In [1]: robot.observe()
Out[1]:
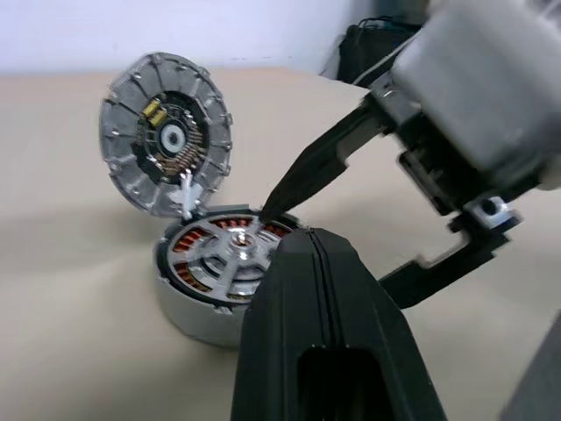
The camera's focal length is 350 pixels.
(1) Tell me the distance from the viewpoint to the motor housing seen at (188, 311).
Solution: Around 16.2 cm.
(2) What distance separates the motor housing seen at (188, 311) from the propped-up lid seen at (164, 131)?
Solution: Around 10.3 cm.
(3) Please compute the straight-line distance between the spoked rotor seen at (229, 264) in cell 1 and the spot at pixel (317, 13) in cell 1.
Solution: Around 107.1 cm.
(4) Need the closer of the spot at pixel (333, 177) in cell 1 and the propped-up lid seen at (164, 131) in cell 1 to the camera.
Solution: The spot at pixel (333, 177) in cell 1.
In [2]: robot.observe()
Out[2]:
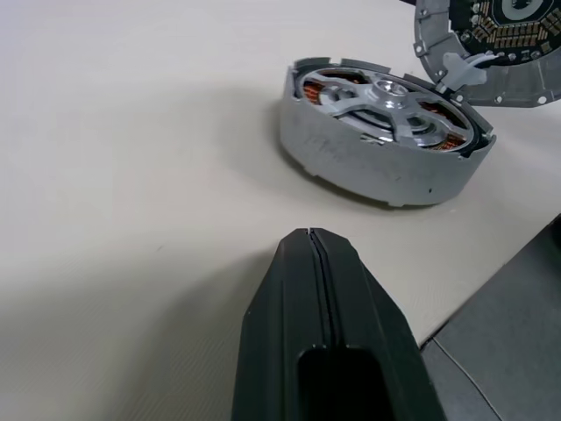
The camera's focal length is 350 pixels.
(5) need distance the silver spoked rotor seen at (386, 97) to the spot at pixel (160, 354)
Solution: Around 13.5 cm.
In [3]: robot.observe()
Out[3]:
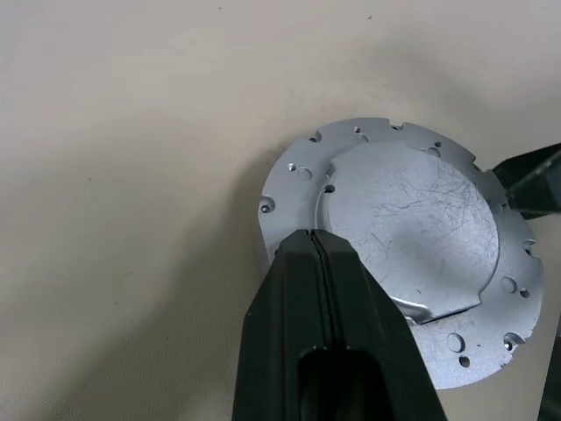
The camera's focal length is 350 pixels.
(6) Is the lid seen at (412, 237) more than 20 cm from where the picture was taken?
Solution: Nope.
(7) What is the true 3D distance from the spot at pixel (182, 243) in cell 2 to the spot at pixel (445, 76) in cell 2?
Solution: Around 14.9 cm.
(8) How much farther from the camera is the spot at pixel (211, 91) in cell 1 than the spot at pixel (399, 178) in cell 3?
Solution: 10.1 cm.
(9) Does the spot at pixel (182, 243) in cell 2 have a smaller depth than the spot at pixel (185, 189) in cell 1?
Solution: Yep.
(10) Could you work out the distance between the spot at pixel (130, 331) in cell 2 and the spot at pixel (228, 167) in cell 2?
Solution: Around 7.5 cm.
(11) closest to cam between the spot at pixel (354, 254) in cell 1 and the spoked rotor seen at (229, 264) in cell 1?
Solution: The spot at pixel (354, 254) in cell 1.
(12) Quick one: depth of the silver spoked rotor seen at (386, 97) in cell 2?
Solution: Around 15.3 cm.
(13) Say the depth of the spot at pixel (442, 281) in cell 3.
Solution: Around 10.4 cm.
